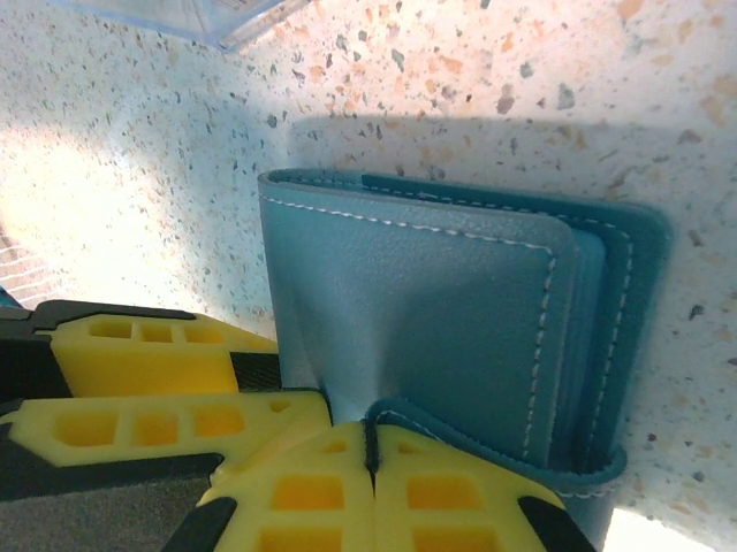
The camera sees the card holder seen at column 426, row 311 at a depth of 8.0 cm.
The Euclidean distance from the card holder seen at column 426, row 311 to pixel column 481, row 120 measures 3.5 cm.
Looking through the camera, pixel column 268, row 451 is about 8.8 cm away.
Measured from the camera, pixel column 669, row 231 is 6.5 cm away.
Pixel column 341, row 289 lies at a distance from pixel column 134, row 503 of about 5.2 cm.
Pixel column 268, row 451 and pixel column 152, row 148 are 12.5 cm apart.
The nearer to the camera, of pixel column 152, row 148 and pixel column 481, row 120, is pixel column 481, row 120.
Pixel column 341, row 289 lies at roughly 9.3 cm from the camera.
